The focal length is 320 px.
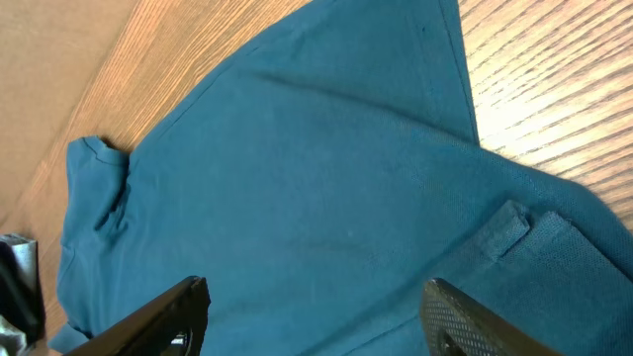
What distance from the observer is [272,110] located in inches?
11.23

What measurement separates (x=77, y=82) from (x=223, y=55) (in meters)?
0.34

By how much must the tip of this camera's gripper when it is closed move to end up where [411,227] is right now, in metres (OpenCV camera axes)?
(0.066, 0.000, 0.121)

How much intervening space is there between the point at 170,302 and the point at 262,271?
22.8cm

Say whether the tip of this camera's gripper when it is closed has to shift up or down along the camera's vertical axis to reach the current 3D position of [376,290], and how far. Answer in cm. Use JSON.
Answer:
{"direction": "down", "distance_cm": 4.7}

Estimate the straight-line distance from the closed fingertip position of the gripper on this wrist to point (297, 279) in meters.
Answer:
0.18

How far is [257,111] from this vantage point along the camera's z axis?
0.29 meters

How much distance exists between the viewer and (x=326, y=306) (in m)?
0.25

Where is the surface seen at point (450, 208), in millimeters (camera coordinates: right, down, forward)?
(86, 20, 201)

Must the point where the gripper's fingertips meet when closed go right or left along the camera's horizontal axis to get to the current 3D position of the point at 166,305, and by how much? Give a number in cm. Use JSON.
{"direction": "left", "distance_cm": 3.3}

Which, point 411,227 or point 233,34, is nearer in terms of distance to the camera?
point 411,227

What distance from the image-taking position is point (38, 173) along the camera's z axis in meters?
0.64

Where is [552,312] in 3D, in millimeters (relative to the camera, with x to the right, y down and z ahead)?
(127, 73, 169)

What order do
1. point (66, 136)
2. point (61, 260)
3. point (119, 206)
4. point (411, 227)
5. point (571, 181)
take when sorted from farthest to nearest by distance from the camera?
point (66, 136) > point (61, 260) > point (119, 206) > point (411, 227) > point (571, 181)

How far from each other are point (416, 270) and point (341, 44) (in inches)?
6.86

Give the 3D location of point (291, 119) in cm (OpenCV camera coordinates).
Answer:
(-1.9, -4.9, 27.4)

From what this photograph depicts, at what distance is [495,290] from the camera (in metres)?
0.18

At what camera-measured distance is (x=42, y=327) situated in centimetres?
61.8

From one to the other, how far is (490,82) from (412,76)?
4.8 cm

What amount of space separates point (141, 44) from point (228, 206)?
0.872 ft

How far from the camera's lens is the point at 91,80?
50.3cm

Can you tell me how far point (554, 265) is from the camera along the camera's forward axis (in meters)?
0.17

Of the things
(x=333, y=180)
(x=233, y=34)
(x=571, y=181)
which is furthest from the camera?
(x=233, y=34)

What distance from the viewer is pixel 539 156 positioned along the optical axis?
0.18 m

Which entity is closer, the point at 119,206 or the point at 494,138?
the point at 494,138

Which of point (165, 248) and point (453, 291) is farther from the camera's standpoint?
point (165, 248)

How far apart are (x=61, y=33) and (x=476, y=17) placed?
50.6cm
